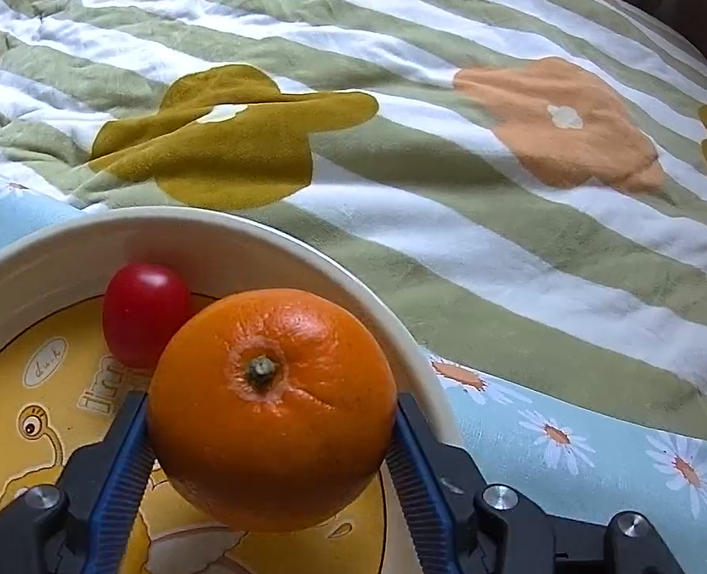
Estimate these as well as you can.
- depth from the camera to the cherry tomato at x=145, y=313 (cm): 14.4
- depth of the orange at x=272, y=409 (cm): 9.0
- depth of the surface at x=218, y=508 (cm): 9.4
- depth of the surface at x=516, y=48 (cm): 61.2
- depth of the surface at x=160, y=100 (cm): 51.2
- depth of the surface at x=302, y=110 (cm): 46.5
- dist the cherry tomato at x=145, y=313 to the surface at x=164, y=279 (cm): 1.3
